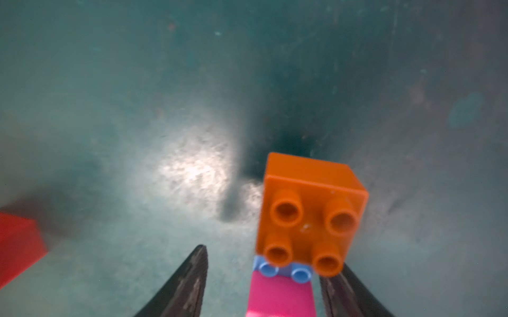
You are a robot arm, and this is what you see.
(1) If the picture were flipped upside down, would the pink square brick at (279, 297) be above the orange square brick at (316, 196)? Answer in JSON.
Solution: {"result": "yes"}
(2) If the picture loses rows of pixels from its bottom, does the orange square brick at (316, 196) outlast the pink square brick at (279, 297)? Answer in JSON.
Solution: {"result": "yes"}
